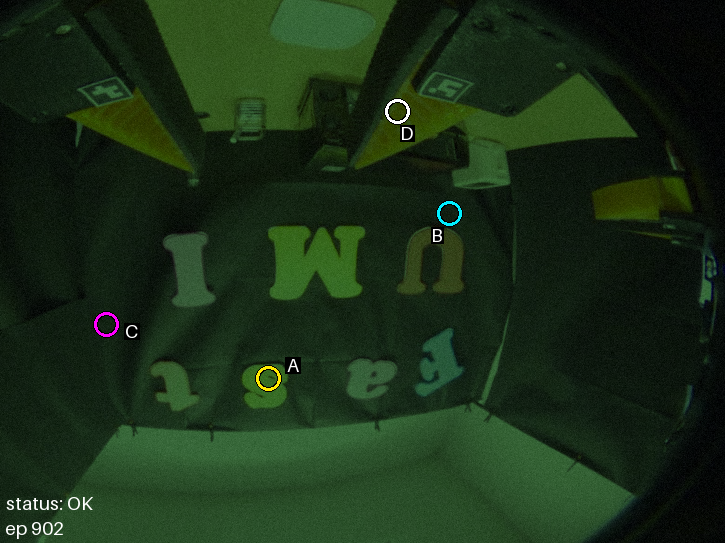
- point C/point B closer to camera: point C
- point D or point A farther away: point A
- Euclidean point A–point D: 1299 mm
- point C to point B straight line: 1504 mm
